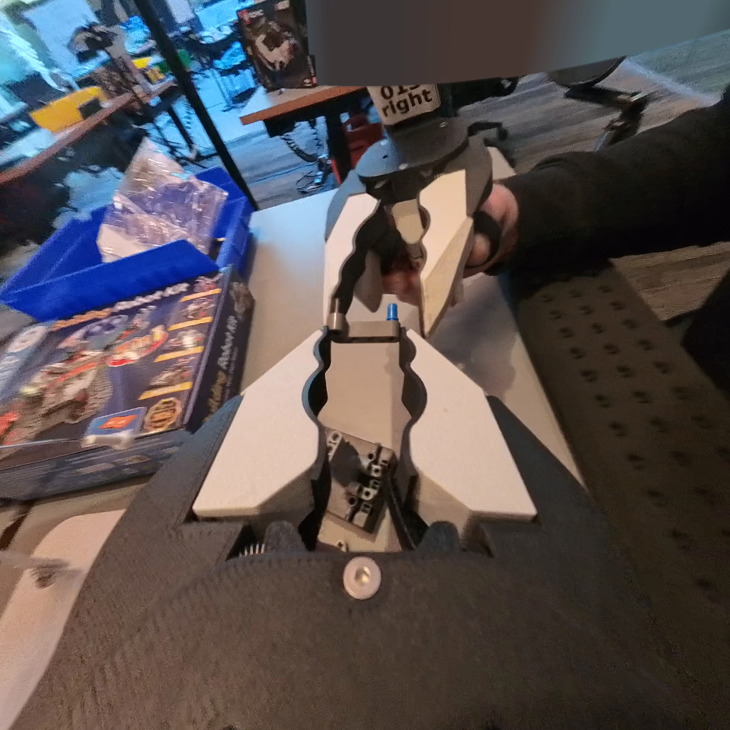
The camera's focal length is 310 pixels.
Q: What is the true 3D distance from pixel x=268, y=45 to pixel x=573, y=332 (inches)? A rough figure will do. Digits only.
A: 70
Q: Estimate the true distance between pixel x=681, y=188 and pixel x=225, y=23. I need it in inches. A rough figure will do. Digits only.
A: 247
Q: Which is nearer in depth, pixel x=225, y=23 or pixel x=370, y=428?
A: pixel x=370, y=428
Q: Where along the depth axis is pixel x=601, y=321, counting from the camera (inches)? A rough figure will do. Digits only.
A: 10
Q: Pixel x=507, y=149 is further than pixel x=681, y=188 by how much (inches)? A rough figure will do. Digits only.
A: 65
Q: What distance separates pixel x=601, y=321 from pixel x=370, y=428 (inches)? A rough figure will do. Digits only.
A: 8
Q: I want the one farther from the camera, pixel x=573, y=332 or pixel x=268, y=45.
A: pixel x=268, y=45
